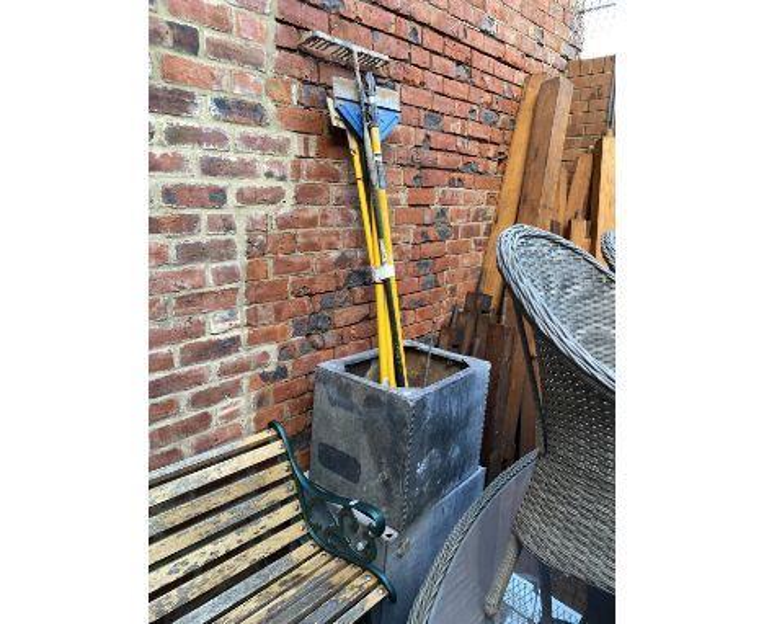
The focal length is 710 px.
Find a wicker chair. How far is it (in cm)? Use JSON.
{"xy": [564, 405], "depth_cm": 159.7}
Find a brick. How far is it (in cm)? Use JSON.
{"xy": [195, 195], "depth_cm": 196.9}
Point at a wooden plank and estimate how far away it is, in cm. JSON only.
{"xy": [510, 187], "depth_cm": 332.5}
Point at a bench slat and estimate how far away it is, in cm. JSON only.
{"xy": [219, 548], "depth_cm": 198.7}
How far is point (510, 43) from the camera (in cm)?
321.3
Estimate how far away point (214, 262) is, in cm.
203.9
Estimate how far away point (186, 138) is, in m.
1.928
